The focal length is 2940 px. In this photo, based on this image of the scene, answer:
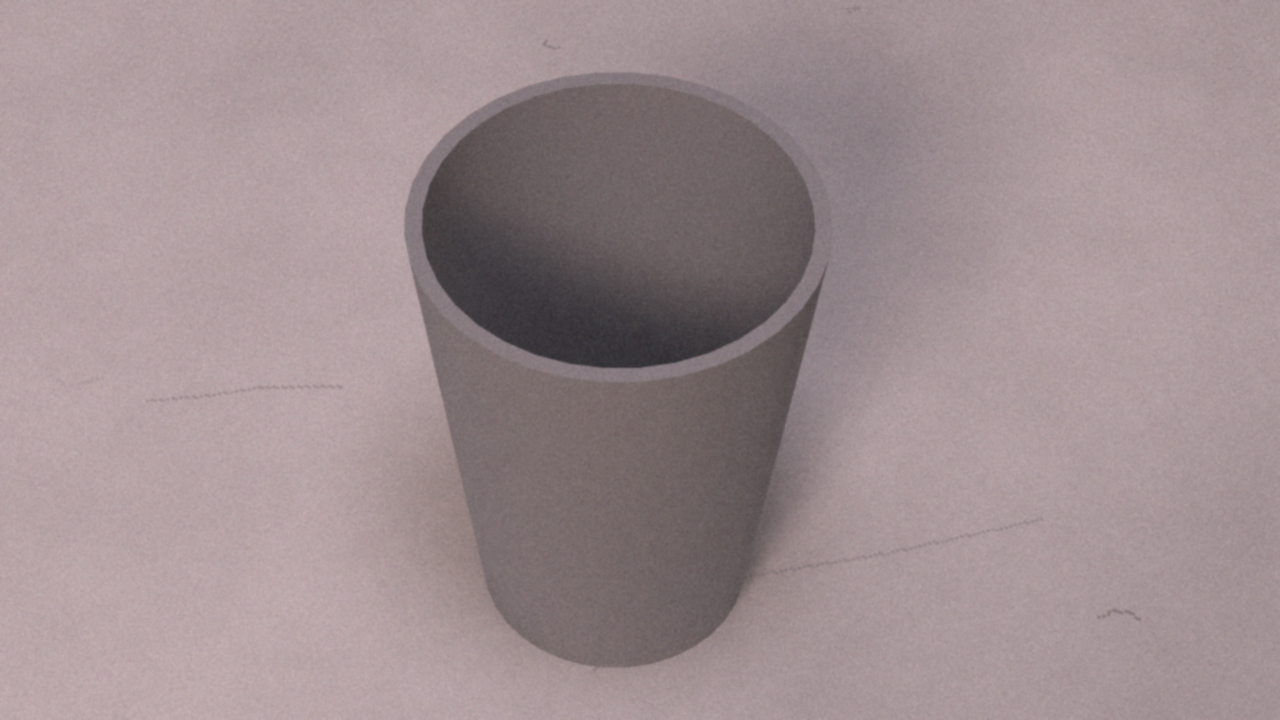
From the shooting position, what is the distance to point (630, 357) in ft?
1.86

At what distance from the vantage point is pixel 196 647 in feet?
1.83

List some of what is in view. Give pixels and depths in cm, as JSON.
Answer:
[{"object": "cup", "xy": [617, 278], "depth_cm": 55.4}]

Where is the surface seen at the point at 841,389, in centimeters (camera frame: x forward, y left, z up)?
(60.3, -4.1, -0.6)

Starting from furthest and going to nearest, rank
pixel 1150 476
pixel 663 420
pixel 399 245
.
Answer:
pixel 399 245 → pixel 1150 476 → pixel 663 420

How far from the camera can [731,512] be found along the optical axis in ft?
1.73

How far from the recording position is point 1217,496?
58.6 centimetres

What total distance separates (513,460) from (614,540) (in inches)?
1.01

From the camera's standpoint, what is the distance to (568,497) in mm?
508

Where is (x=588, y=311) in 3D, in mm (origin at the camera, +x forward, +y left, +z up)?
(558, 10, 9)

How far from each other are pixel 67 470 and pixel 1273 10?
296 mm

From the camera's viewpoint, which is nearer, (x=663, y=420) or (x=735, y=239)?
(x=663, y=420)

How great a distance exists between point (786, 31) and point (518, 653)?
18.4 cm

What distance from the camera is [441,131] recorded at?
651 mm

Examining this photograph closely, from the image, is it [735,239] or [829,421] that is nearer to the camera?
[735,239]

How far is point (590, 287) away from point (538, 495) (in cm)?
5.8

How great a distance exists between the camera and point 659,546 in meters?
0.52

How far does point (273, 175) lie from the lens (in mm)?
641
